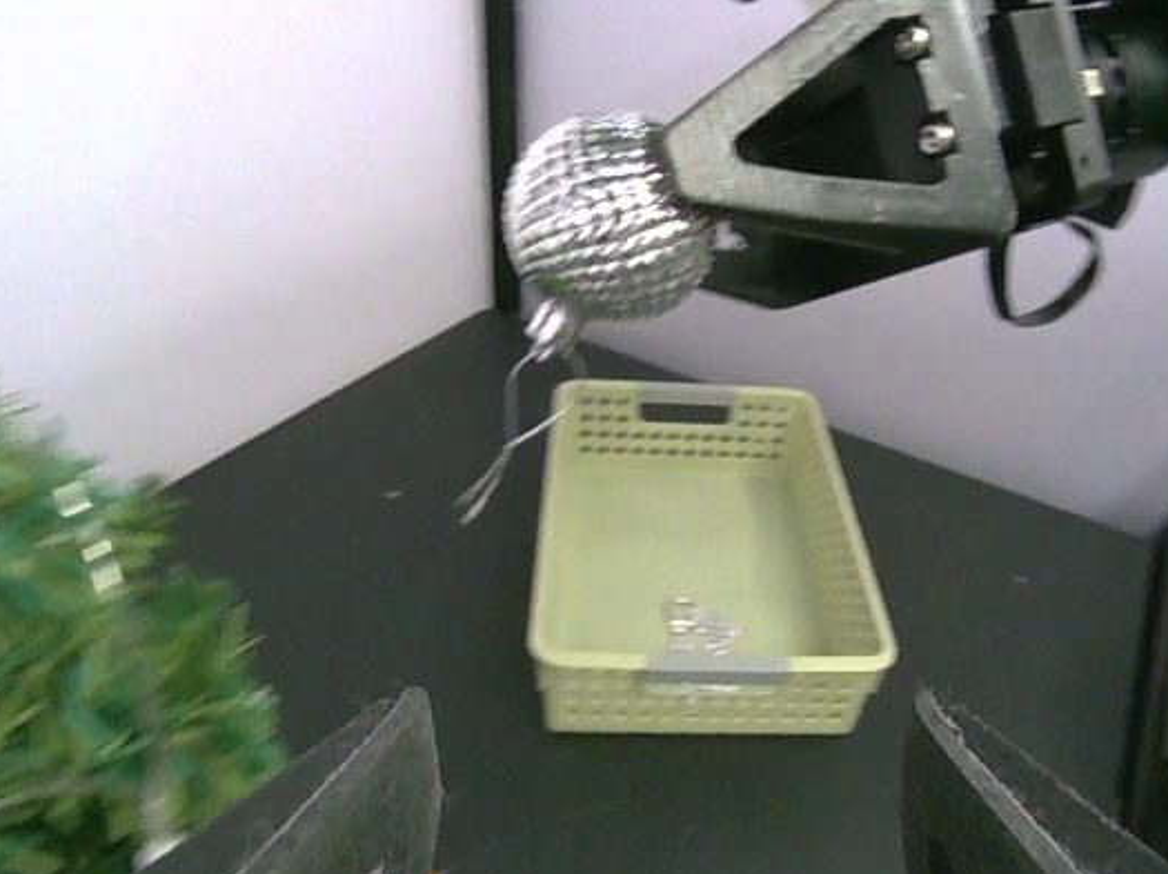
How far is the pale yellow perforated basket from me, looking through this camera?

Estimated at 73.3 cm.

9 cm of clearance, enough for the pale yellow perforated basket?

No

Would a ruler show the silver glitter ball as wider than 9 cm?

No

